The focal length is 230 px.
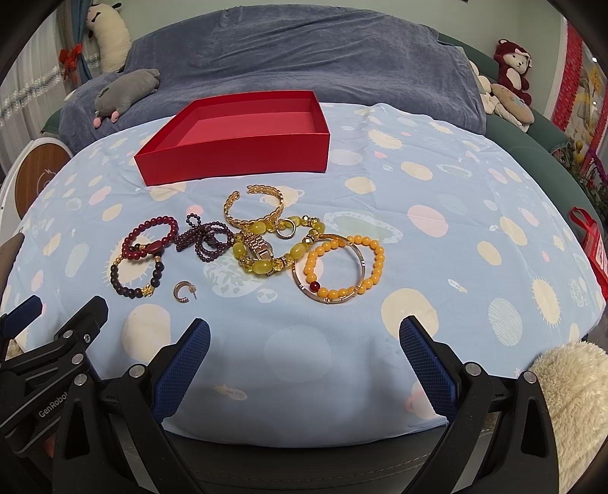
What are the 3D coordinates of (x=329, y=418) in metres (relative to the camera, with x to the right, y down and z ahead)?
(0.015, 0.098, 0.117)

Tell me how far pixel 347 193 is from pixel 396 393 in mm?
193

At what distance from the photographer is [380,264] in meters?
0.18

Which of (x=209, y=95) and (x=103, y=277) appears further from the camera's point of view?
(x=209, y=95)

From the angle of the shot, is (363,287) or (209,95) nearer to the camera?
(363,287)

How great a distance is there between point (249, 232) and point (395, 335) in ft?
0.46

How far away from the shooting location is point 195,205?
0.742ft

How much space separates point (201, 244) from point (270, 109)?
344 mm

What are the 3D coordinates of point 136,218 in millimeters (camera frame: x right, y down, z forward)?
(-193, -43, 217)

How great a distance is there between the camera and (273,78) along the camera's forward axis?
2.685ft

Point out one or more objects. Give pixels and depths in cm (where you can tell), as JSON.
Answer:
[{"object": "red bead bracelet", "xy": [150, 237]}, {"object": "small hoop earring", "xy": [184, 291]}, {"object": "dark bead bracelet", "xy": [133, 283]}, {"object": "gold cuff", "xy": [254, 207], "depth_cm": 22.4}, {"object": "orange bead bracelet", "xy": [344, 266]}, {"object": "open red box", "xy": [236, 140], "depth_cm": 22.4}]

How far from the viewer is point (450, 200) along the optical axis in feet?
0.81

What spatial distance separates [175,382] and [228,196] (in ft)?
0.66

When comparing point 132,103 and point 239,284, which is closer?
point 239,284

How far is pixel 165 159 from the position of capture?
22.8 cm

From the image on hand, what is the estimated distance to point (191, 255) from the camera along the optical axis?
18.7 centimetres

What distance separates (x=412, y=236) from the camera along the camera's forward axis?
0.677ft

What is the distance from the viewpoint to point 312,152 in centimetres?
24.4
